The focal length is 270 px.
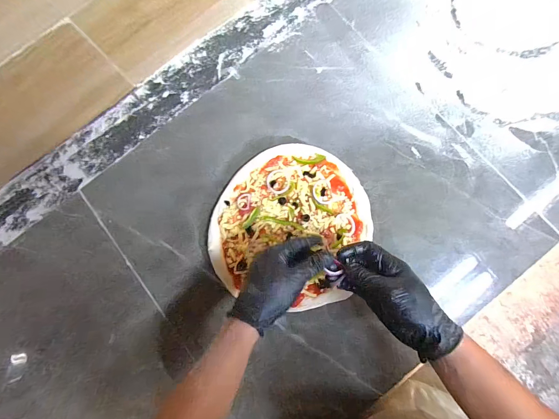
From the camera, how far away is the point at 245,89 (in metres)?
0.524

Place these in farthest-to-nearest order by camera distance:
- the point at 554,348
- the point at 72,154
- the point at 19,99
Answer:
the point at 554,348, the point at 72,154, the point at 19,99

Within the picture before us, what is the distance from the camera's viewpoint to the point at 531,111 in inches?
19.07

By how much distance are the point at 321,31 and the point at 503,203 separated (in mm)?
455

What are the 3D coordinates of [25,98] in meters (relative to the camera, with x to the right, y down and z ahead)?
(-0.410, -0.179, 0.439)

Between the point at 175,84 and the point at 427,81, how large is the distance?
0.477 m

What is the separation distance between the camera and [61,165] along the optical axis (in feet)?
1.712

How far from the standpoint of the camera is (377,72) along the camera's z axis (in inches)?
20.18

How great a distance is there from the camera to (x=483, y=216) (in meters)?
0.462

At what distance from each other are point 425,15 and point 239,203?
0.506 meters

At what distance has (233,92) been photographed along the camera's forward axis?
52.3 centimetres

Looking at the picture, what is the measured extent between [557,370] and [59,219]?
195.1 centimetres

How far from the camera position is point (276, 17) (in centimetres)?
54.2

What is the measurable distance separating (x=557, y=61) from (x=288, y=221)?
560 millimetres

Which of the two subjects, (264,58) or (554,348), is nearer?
(264,58)

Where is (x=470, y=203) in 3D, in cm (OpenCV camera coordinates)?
(32.7, -1.0, 46.7)

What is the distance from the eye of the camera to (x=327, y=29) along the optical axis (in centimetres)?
53.0

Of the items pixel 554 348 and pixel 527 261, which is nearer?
pixel 527 261

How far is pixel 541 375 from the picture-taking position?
1233mm

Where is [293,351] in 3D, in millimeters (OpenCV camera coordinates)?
(23, 233, 447)

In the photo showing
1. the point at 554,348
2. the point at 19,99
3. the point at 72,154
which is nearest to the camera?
the point at 19,99

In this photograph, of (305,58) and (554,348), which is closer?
(305,58)

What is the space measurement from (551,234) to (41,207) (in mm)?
899
